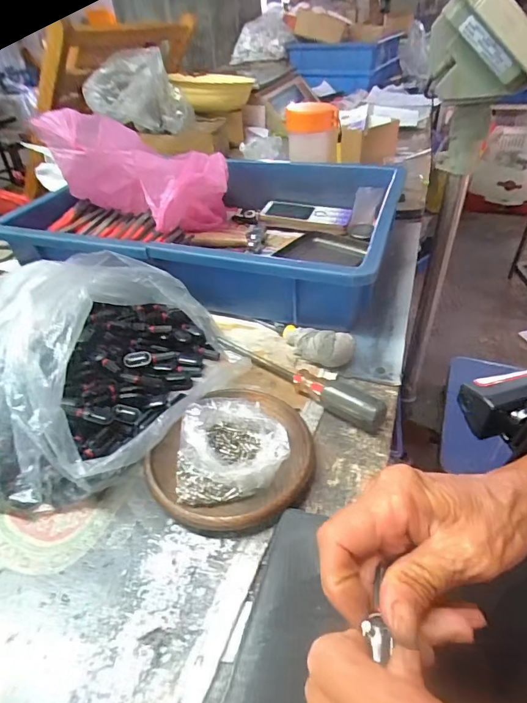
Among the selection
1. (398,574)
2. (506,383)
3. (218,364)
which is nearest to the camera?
(398,574)

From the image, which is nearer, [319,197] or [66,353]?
[66,353]

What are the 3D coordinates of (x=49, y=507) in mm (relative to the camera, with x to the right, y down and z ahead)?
(-143, 104, 295)

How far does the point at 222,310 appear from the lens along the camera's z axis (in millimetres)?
464

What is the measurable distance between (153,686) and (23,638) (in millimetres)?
79

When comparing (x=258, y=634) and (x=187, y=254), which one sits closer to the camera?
(x=258, y=634)

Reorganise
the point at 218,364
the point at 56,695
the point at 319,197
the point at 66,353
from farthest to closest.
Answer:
the point at 319,197, the point at 218,364, the point at 66,353, the point at 56,695

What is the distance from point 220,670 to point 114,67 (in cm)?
89.8

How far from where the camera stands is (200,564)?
265 mm

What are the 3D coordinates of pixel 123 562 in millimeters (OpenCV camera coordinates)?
(-85, 129, 270)

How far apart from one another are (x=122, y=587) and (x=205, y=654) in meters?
0.062

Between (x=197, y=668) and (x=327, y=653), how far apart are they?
102mm

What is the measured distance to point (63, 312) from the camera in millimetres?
327

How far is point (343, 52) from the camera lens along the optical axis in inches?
51.92

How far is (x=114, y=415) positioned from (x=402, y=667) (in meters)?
0.251

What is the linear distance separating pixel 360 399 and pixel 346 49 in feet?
4.495

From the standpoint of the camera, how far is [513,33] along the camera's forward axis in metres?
0.539

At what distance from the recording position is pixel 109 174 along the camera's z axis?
1.657 feet

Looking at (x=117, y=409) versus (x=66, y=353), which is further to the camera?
(x=117, y=409)

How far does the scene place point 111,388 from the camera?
351 millimetres

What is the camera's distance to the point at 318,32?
4.417 feet

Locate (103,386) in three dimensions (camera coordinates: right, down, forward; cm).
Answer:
(-12.7, 2.7, 35.2)

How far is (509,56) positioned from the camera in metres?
0.549
